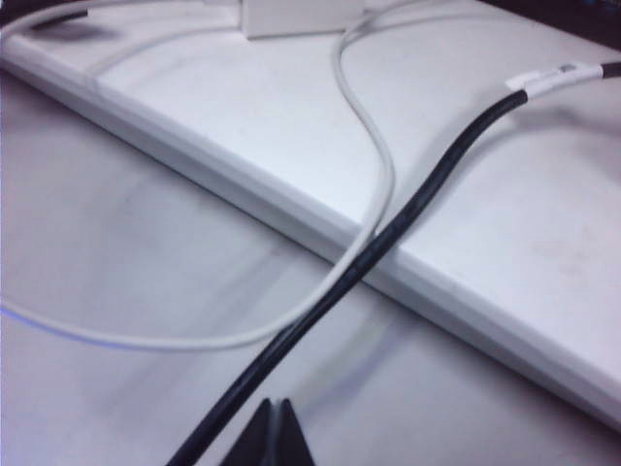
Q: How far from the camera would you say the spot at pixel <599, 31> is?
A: 296 millimetres
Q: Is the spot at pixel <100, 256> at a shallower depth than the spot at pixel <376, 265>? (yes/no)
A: no
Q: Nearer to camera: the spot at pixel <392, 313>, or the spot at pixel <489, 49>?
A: the spot at pixel <392, 313>
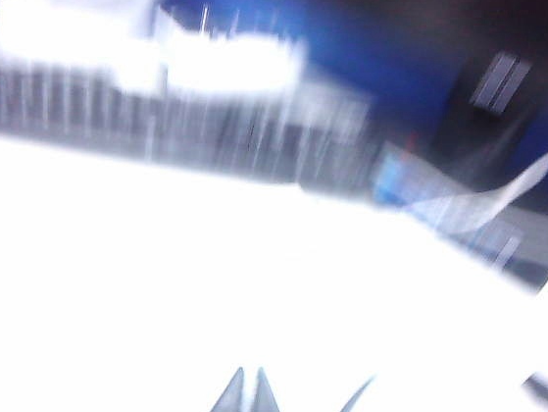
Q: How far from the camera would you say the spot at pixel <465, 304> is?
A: 362 millimetres
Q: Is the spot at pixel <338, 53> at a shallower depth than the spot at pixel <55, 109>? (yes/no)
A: no
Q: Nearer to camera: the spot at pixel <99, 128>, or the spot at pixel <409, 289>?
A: the spot at pixel <409, 289>
